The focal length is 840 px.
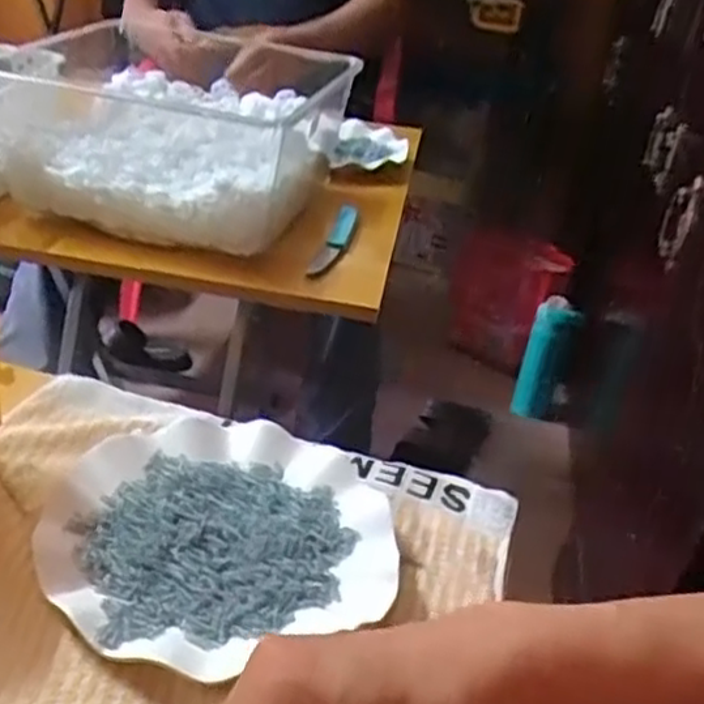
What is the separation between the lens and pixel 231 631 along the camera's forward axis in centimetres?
39.0

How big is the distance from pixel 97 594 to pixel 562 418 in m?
1.29

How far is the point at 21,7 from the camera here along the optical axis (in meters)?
2.39

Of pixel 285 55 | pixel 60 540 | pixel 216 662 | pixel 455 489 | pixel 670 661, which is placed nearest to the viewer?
pixel 670 661

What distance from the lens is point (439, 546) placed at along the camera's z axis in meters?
0.48

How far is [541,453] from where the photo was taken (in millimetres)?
1594

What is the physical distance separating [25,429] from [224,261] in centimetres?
28.4

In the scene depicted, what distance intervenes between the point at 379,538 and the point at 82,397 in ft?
0.75

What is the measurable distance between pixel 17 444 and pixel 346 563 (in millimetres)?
223

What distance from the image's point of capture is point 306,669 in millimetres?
286

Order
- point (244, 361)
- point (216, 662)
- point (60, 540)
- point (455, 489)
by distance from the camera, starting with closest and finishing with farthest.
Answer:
point (216, 662) < point (60, 540) < point (455, 489) < point (244, 361)

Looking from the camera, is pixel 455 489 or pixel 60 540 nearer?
pixel 60 540

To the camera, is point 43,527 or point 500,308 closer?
point 43,527

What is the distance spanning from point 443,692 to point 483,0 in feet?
5.24

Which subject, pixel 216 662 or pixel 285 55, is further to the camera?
pixel 285 55

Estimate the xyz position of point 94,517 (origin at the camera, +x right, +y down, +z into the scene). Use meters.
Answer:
(-0.138, 0.089, 0.441)

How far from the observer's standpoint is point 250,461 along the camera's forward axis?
19.59 inches

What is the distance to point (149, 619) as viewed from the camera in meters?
0.39

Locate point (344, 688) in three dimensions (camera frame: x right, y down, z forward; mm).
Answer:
(-3, 114, 281)

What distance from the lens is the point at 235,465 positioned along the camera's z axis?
0.50m

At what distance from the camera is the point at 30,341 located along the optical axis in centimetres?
115.1

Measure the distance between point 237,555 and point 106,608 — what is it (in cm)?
7.3

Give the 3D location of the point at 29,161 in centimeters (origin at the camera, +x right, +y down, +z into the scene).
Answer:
(-29.9, -17.7, 76.6)
